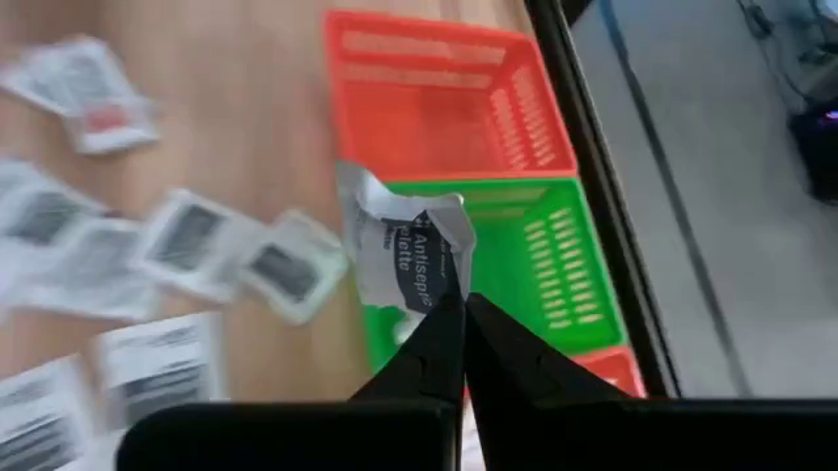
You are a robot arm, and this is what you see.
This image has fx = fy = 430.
Give your best guess for how wide the printed white packet located at (295, 259) is. Answer in a sentence. My estimate is 2.0 inches.
How far is the printed white packet located at (295, 259) to the white antiseptic packet located at (88, 285)? Answer in a sentence. It's about 3.9 inches.
